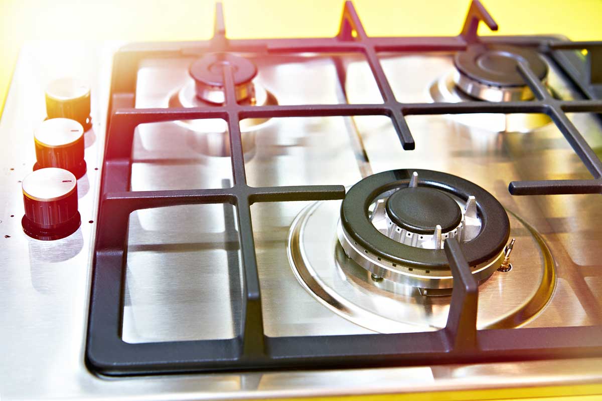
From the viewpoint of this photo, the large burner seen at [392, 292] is 81.9 cm away.
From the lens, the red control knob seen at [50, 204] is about 83.0 cm away.
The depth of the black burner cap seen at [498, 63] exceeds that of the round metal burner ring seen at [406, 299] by 28.0 cm.
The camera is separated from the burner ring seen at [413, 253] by 80.4 cm.
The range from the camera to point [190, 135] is 100.6 cm.
